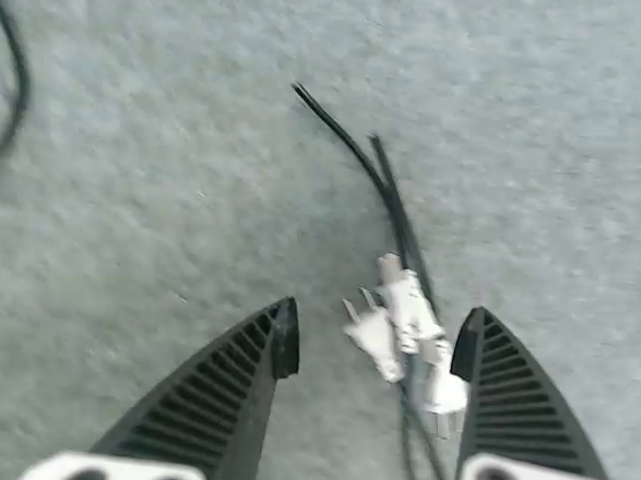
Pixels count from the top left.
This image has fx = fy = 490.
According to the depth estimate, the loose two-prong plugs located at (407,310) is 27 centimeters from the camera.
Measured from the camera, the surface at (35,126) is 22 centimeters away.
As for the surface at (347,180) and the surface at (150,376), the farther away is the surface at (347,180).
